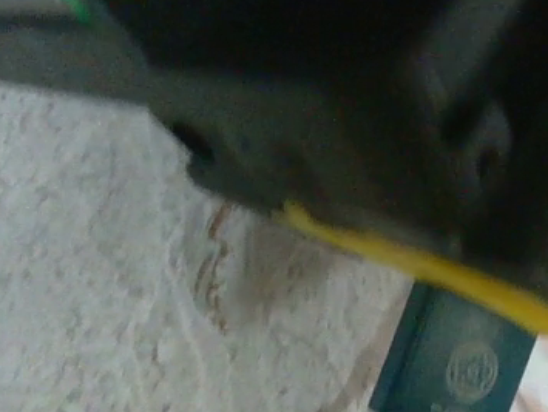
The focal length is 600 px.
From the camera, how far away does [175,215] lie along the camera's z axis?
145mm

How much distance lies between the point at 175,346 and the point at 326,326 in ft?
0.122

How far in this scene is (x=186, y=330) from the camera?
0.136m

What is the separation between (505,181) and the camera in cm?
4.8

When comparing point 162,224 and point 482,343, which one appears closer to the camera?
point 482,343

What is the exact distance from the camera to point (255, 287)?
5.71 inches

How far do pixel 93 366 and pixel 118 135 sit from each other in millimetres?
54

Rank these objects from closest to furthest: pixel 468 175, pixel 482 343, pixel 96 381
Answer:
pixel 468 175, pixel 482 343, pixel 96 381

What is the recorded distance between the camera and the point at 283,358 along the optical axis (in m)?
0.141

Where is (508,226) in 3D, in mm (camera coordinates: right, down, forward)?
(19, 2, 47)

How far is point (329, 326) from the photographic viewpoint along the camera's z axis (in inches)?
5.81

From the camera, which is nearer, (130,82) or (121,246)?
(130,82)

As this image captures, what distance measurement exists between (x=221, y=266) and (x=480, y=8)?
114 millimetres

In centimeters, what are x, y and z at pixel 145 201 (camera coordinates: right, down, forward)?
(-2.9, -0.1, 14.4)

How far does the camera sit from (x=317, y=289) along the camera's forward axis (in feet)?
0.493

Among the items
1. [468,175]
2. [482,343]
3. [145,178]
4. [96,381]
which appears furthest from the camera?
[145,178]

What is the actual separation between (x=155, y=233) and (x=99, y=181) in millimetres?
17

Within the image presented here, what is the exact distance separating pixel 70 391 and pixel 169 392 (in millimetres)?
19

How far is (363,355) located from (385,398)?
0.049 metres

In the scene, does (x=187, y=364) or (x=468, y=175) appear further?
(x=187, y=364)

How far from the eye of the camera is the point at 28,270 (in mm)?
130

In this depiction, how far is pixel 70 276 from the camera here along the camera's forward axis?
13.2 centimetres

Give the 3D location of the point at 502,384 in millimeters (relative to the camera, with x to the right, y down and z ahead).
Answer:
(40, 31, 99)
